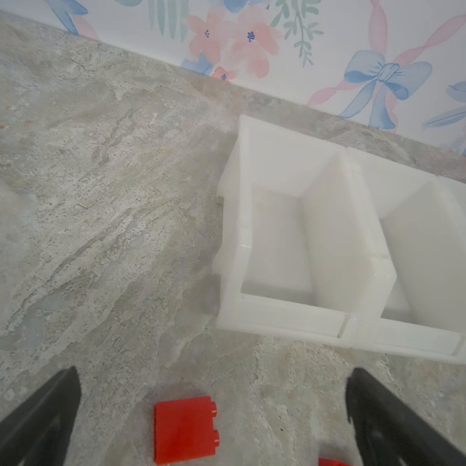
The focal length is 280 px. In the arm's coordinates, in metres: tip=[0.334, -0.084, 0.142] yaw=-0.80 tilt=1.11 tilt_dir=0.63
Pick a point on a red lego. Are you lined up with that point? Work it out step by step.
Red lego: pixel (186, 437)
Going straight down, the gripper lands at: (162, 414)
Error right in the image ≈ 0.017 m
Error up in the image ≈ -0.012 m
Image right, in the arm's axes = (cos(yaw), sin(yaw)) = (cos(-0.80), sin(-0.80)) = (0.697, -0.717)
Image up, in the arm's axes = (-sin(yaw), cos(yaw)) = (0.717, 0.697)
Move = error right · image right + error up · image up = 0.017 · (0.697, -0.717) + (-0.012) · (0.717, 0.697) = (0.003, -0.021) m
Goal = tip + move = (0.334, -0.084) + (0.003, -0.021) = (0.337, -0.105) m
Distance to move = √(0.003² + (-0.021)²) = 0.021 m
Lined up (within 0.02 m)? 0.021 ≥ 0.02, so no
